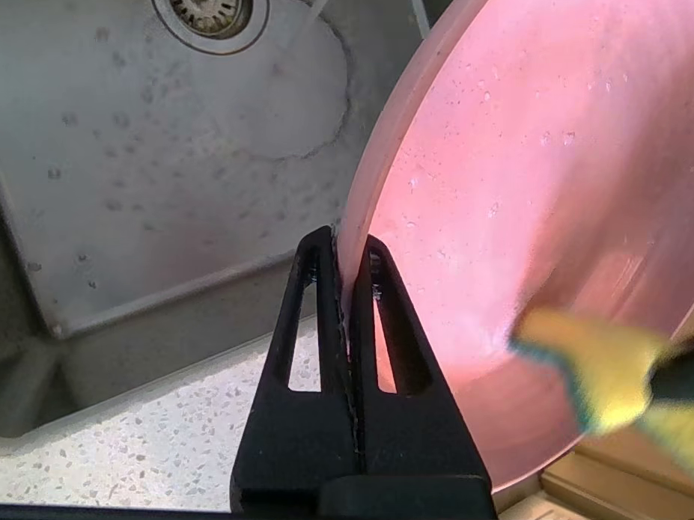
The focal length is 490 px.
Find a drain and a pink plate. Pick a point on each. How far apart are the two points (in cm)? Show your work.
Drain: at (215, 19), depth ≈ 50.3 cm
Pink plate: at (565, 153), depth ≈ 16.8 cm
Offset across the image ≈ 27.5 cm
Depth offset = 50.3 - 16.8 = 33.5 cm
Distance = sqrt(offset across the image^2 + depth offset^2) = sqrt(27.5^2 + 33.5^2) = 43.3 cm
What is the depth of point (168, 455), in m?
0.246
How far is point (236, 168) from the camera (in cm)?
49.8
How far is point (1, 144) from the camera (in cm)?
41.3
